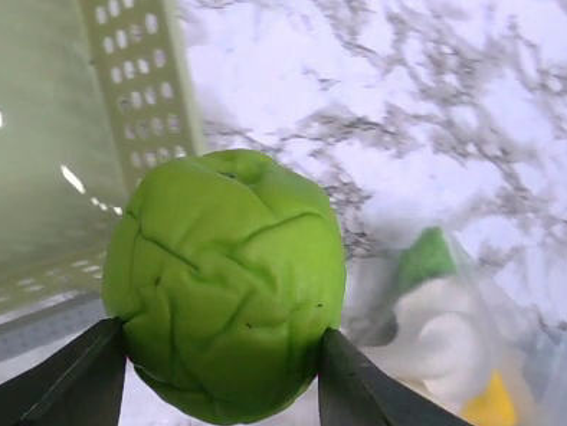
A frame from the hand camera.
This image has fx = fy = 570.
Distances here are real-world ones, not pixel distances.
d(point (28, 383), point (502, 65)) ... 54.8 centimetres.
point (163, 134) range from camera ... 28.1 centimetres.
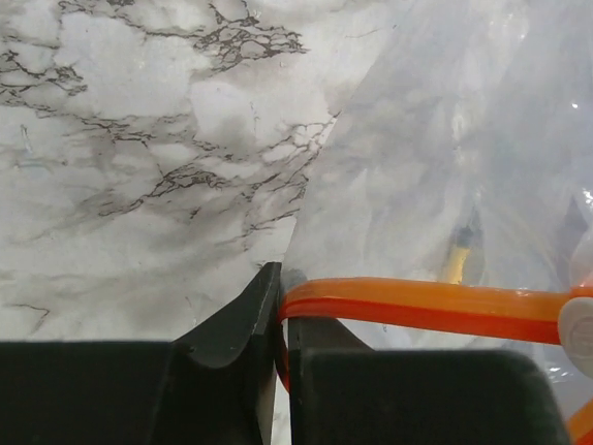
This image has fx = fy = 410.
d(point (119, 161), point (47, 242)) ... 4.8 centimetres.
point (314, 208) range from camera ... 27.8 centimetres.
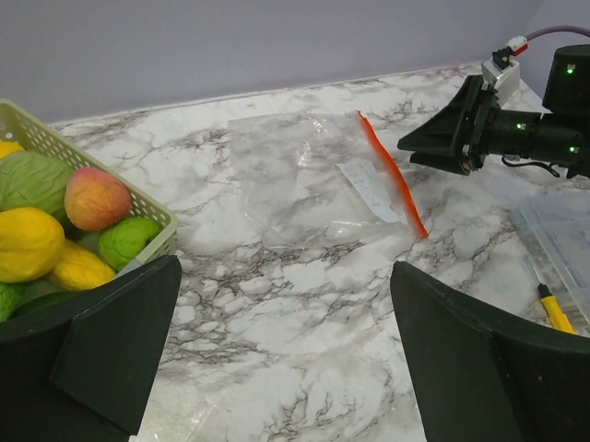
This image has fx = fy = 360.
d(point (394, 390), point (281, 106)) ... 47.9 centimetres.
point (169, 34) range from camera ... 50.6 centimetres.
